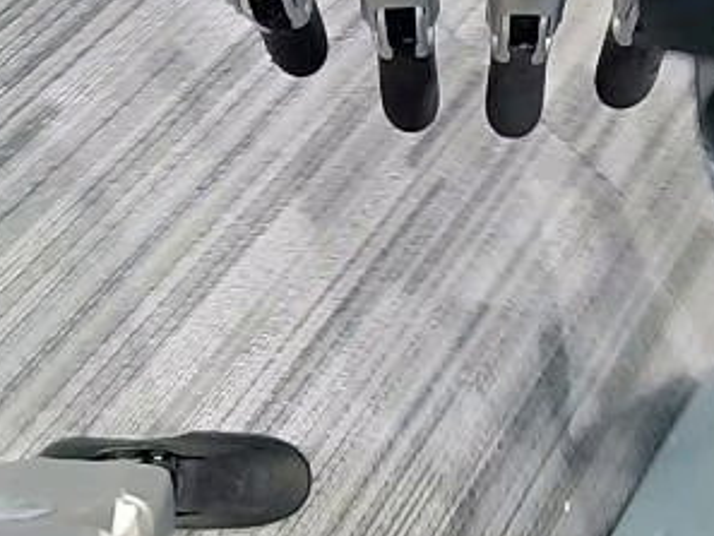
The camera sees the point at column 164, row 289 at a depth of 55.7 centimeters.
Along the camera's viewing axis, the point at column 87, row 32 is 56.2 centimeters out.
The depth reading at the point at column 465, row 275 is 60.1 centimeters.
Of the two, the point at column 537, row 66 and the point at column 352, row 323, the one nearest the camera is the point at column 537, row 66.
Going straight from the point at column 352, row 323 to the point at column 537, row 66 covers 42.4 centimeters.
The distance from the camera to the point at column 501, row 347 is 60.2 centimeters.
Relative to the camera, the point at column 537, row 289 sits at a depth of 61.4 centimeters.
